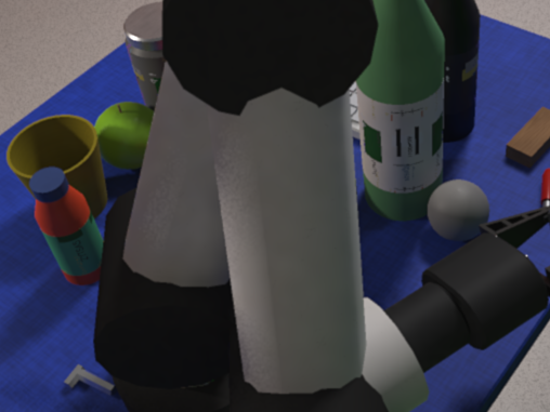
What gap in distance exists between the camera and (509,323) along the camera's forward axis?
1.937 feet

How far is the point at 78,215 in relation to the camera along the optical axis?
771 mm

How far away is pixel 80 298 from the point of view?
819mm

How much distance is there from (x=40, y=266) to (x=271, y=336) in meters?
0.397

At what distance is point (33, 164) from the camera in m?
0.875

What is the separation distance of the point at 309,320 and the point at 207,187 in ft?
0.331

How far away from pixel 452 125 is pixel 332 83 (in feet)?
1.470

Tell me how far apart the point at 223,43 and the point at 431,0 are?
406mm

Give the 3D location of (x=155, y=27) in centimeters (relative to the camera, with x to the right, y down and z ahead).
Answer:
(-11.8, -17.6, 86.1)

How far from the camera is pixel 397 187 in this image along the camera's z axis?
0.796 m

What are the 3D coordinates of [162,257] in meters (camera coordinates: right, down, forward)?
(-0.074, 0.034, 0.584)

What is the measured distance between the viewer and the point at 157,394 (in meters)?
0.701

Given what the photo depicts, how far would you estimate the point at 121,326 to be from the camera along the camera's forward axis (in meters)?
0.602

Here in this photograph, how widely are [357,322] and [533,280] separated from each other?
13.7 centimetres

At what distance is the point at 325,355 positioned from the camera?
1.734ft

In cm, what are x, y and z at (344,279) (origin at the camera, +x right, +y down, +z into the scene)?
(4.2, 4.4, 51.8)

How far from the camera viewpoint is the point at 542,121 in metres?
0.871
